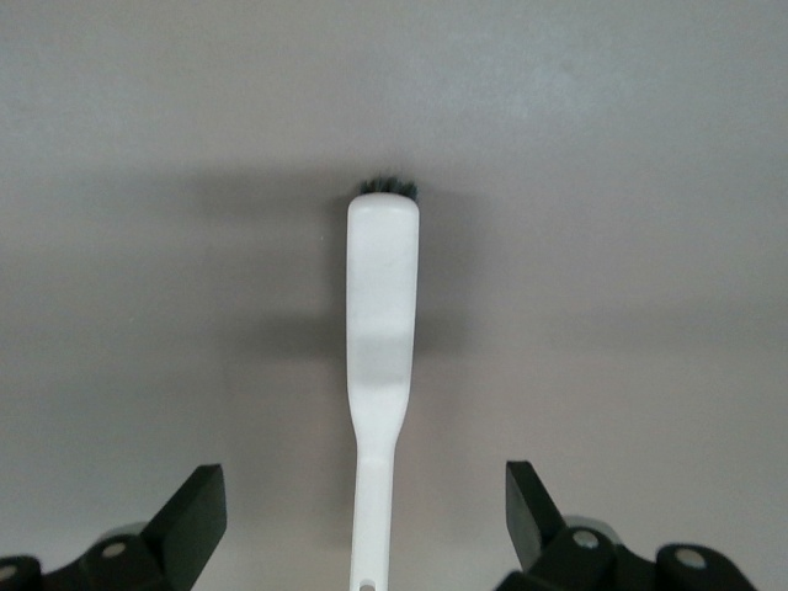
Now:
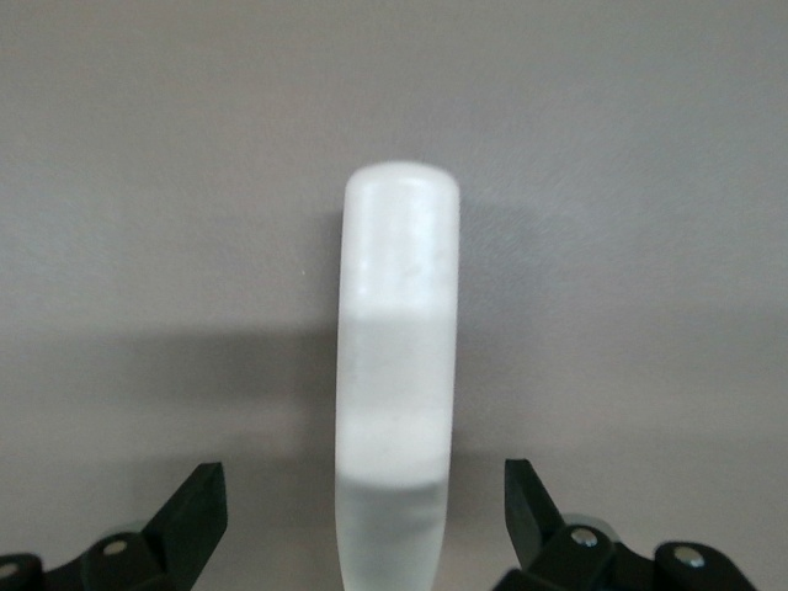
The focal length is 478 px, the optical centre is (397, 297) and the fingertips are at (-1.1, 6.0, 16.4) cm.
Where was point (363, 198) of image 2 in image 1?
[360, 222]
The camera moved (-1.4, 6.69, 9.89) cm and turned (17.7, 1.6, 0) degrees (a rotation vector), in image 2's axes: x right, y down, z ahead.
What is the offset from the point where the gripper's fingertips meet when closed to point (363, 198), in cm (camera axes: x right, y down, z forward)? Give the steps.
In image 1: (360, 222)
Lens distortion: small
Corrected for the turn = (360, 222) rotated by (-17.7, -1.6, 0) degrees = (346, 371)
Parallax in y = 371 − 198 = 173 px
Pixels from centre = 371 − 297 = 74 px
Depth = (focal length × move down − pixels from centre × move ahead) ÷ parallax = (478 × 6.69 − 74 × 9.89) ÷ 173 = (3197.82 − 731.86) ÷ 173 = 2465.96 ÷ 173 = 14.3 cm
Right of the camera = (x − centre x) × depth ÷ focal length = (363 − 397) × 14.3 ÷ 478 = -1.0 cm
Down from the camera = (y − centre y) × depth ÷ focal length = (198 − 297) × 14.3 ÷ 478 = -3.0 cm
Offset = (right, down, depth) − fingertips = (-1.0, -3.0, 14.3) − (-1.1, 6.0, 16.4) = (0.1, -9.0, -2.1) cm
Between the fingers? no
